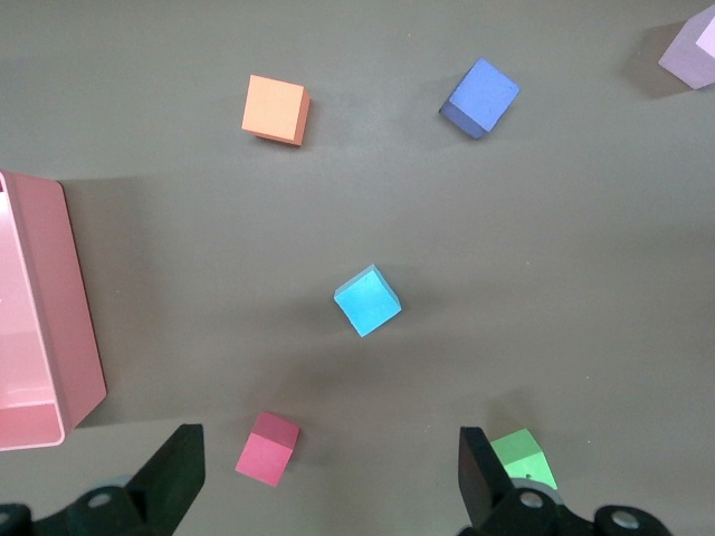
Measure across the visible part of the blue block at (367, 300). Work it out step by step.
Actual size ~ 6.0 cm
Opposite edges: (347, 315), (388, 286)
Size in pixels = sqrt((388 - 347)**2 + (315 - 286)**2) = 50 px
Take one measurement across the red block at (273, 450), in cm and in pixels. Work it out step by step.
Actual size ~ 5.6 cm
Opposite edges: (248, 440), (288, 457)
Size in pixels = sqrt((288 - 248)**2 + (457 - 440)**2) = 43 px
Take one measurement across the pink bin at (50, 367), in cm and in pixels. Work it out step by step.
Actual size ~ 31.8 cm
Opposite edges: (53, 181), (53, 444)
Size in pixels = 444 - 181 = 263 px
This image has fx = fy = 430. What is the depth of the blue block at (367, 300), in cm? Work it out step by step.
Distance = focal length * actual size / size in pixels = 430 * 6.0 / 50 = 51.6 cm
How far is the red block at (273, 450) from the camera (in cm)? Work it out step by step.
Distance = focal length * actual size / size in pixels = 430 * 5.6 / 43 = 56.0 cm
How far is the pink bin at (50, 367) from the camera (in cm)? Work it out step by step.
Distance = focal length * actual size / size in pixels = 430 * 31.8 / 263 = 52.0 cm
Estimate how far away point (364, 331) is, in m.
0.52
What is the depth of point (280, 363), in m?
0.59
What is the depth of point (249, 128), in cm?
48.2
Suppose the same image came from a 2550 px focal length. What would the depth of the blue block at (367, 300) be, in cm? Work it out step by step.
Distance = focal length * actual size / size in pixels = 2550 * 6.0 / 50 = 306.0 cm
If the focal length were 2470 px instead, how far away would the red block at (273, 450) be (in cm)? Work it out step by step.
Distance = focal length * actual size / size in pixels = 2470 * 5.6 / 43 = 321.7 cm
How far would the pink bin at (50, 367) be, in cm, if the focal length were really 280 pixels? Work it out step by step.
Distance = focal length * actual size / size in pixels = 280 * 31.8 / 263 = 33.9 cm
